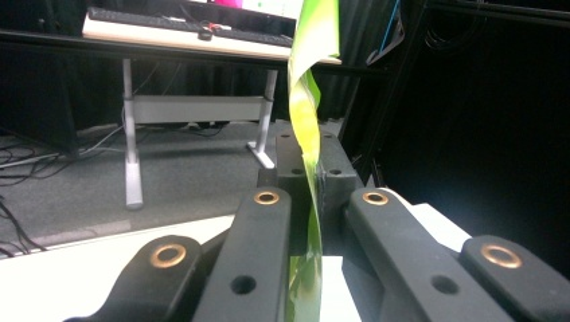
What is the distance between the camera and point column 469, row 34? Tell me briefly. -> Close to 1.018 metres.
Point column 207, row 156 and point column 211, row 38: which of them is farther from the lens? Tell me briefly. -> Looks like point column 207, row 156.
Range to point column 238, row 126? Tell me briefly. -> Maybe 2.275 metres.
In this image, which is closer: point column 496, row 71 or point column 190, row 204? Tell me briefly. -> Closer: point column 496, row 71
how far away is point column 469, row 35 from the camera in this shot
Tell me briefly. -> About 1.018 metres.
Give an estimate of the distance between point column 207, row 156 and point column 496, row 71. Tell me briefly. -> Looks like 1.479 metres.
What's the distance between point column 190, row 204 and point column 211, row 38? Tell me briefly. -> Straight line: 0.756 metres.
